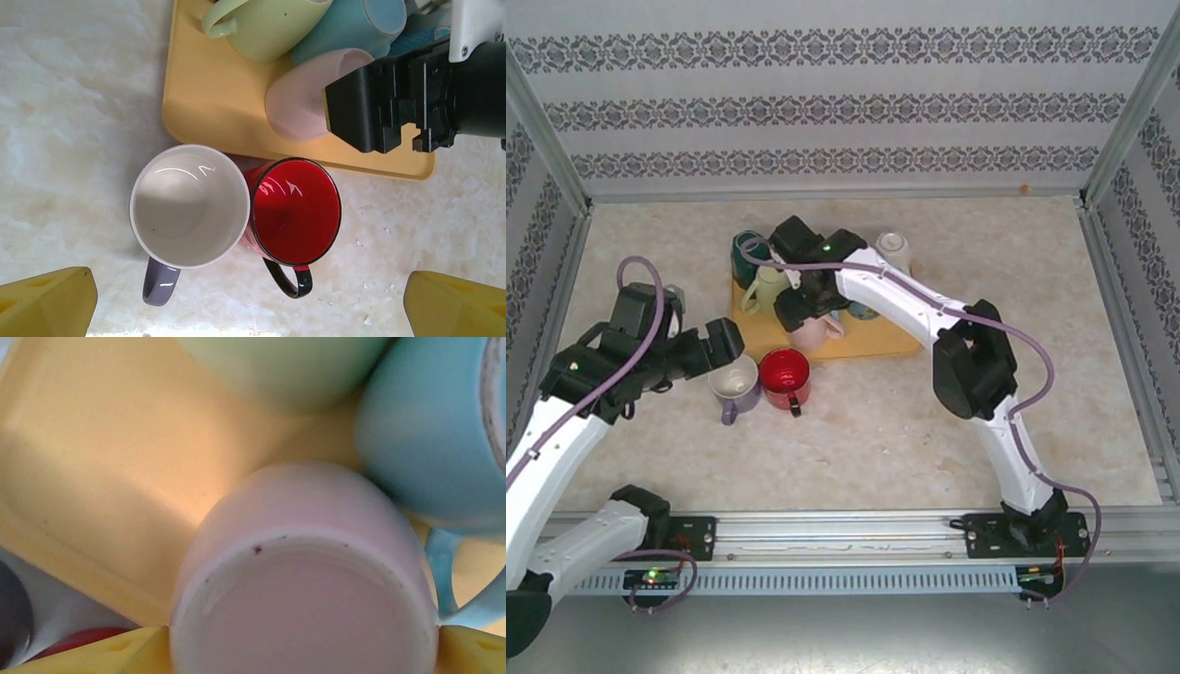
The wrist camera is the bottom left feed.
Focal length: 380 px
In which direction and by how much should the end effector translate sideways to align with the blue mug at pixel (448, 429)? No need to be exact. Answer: 3 cm right
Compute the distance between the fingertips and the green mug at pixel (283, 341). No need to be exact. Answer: 7 cm
